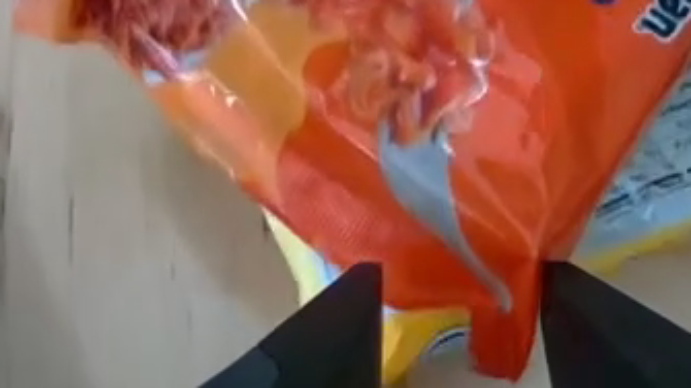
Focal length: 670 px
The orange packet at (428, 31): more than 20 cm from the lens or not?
no

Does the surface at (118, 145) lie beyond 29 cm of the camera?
no

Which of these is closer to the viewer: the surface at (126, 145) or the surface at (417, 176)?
the surface at (417, 176)

